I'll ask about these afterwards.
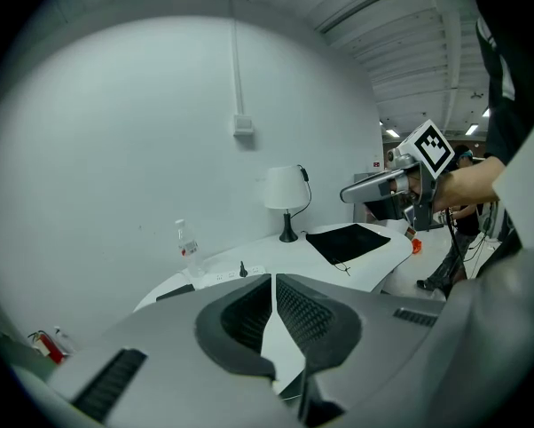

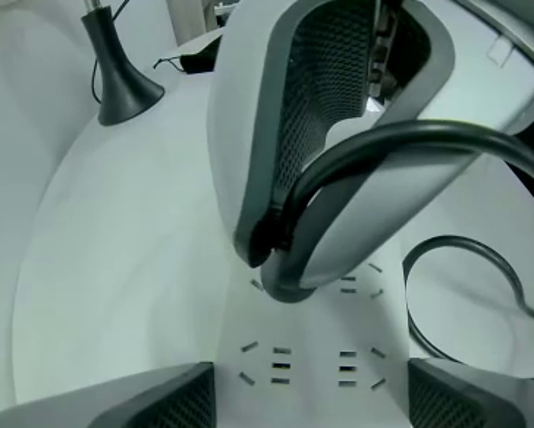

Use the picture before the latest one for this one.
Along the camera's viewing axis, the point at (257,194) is 66 cm out.
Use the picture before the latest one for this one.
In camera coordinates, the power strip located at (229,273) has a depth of 43 cm.
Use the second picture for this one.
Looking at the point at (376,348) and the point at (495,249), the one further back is the point at (495,249).
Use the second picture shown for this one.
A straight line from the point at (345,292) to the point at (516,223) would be 21 cm long.
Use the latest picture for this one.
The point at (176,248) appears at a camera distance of 15 cm.
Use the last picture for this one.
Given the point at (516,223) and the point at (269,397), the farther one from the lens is the point at (516,223).
